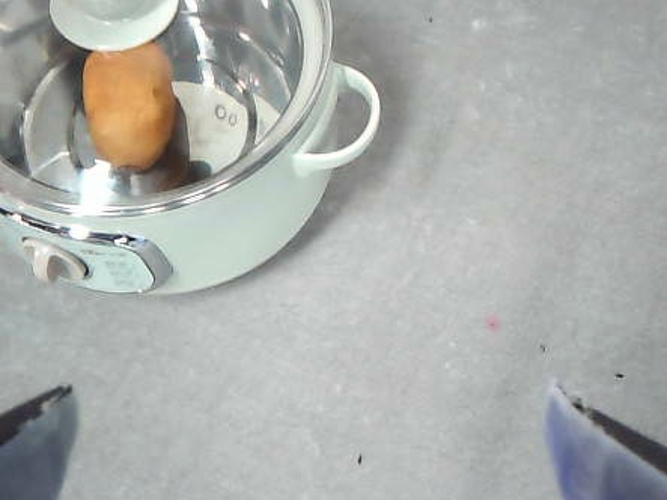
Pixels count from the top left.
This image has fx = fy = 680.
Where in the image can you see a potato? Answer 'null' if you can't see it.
(128, 101)
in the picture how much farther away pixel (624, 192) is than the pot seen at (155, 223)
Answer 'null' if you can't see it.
Roughly 0.156m
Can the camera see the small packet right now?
Nope
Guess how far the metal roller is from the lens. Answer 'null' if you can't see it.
null
